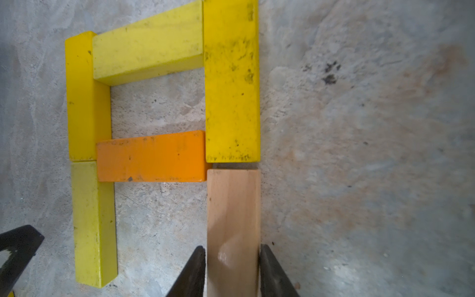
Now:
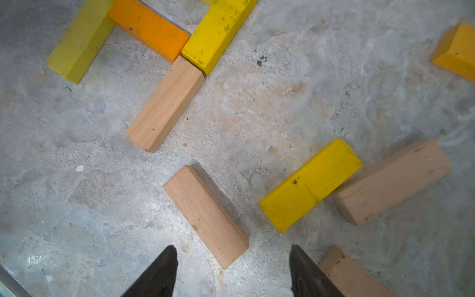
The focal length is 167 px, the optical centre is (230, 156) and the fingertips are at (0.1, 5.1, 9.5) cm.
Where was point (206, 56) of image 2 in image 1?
[247, 141]
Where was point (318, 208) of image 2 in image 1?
out of view
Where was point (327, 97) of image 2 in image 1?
out of view
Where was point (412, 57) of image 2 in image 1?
out of view
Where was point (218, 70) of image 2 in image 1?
[269, 140]
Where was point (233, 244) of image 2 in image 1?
out of view
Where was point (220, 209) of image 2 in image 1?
out of view
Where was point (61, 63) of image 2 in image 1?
[89, 273]
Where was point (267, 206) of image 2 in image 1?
out of view
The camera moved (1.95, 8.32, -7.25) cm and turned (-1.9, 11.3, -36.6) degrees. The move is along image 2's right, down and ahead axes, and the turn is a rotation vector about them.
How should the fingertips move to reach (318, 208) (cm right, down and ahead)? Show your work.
Match in image 1: out of view, so can't triangulate
Estimated depth ≈ 15.8 cm
Right of the camera ≈ 8.4 cm
Down from the camera ≈ 4.5 cm
Offset = (right, down, depth) - fingertips = (8.4, 4.5, 15.8) - (0.1, 5.1, 9.5) = (8.3, -0.6, 6.3) cm
Between the fingers? no
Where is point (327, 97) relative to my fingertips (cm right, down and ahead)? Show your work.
Match in image 1: out of view, so can't triangulate
Estimated depth ≈ 16.6 cm
Right of the camera ≈ 9.7 cm
Down from the camera ≈ -5.5 cm
Offset = (right, down, depth) - fingertips = (9.7, -5.5, 16.6) - (0.1, 5.1, 9.5) = (9.6, -10.6, 7.1) cm
Between the fingers? no
